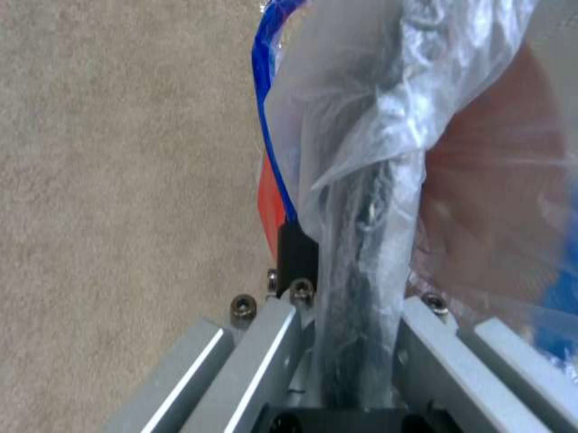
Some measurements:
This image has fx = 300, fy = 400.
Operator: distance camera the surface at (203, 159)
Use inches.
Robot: About 16.8 inches from the camera.
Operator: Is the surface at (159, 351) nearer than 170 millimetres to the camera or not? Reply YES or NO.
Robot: NO.
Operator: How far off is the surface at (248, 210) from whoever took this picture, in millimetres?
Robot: 440 millimetres or so.
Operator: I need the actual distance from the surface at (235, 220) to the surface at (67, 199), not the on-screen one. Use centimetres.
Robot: roughly 21.7 centimetres
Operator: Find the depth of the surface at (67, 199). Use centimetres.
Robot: Around 37.5 centimetres.
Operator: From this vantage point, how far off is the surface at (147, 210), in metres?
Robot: 0.402 metres or so.
